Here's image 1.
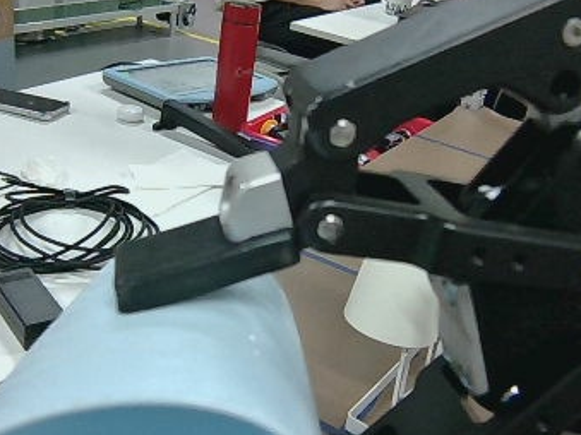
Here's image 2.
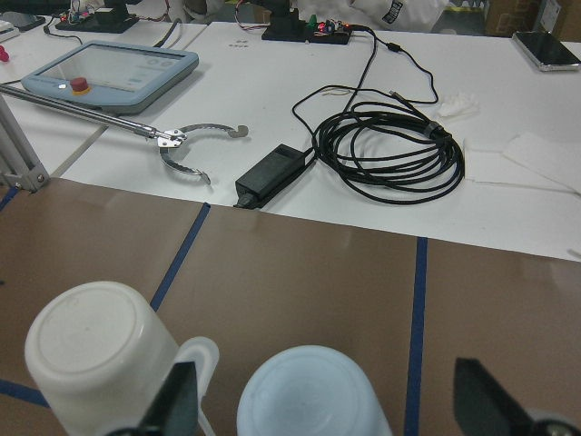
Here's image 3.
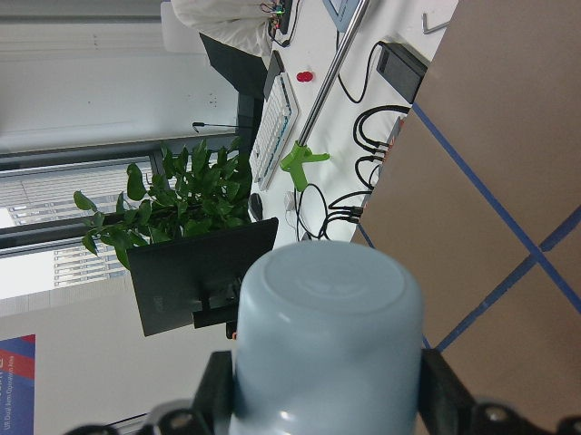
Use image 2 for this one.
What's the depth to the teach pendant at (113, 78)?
0.80 m
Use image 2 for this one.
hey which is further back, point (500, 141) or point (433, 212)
Point (500, 141)
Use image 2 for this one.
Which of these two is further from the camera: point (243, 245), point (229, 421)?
Point (243, 245)
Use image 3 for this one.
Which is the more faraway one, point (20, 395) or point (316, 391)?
Point (20, 395)
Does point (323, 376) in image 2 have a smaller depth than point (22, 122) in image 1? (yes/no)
Yes
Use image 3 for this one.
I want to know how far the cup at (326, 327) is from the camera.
0.11 m
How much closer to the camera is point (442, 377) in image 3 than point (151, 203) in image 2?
0.36 m
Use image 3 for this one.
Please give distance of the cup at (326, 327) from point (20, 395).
2.52 m
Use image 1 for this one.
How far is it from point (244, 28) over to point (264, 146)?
0.20 m
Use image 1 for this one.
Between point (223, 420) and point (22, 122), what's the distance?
1.20 m
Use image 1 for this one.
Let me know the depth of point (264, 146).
1.26 m
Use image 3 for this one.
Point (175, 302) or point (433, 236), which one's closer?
Point (433, 236)
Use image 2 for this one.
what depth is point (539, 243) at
0.51 m
